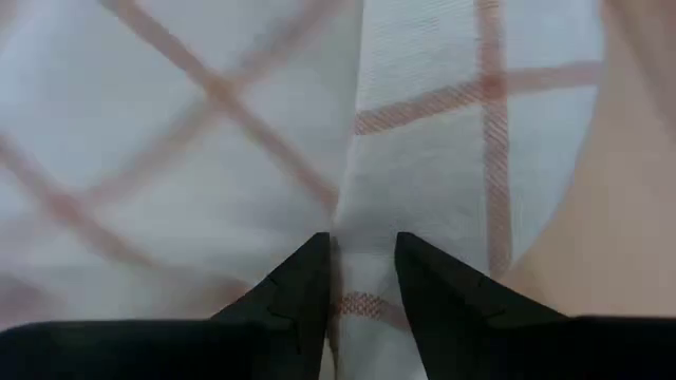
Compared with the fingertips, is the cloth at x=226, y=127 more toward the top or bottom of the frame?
top
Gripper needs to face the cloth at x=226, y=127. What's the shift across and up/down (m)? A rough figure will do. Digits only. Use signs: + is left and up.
(0.04, 0.04)
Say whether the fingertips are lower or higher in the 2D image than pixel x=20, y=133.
lower
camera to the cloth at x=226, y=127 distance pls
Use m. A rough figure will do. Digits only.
0.10
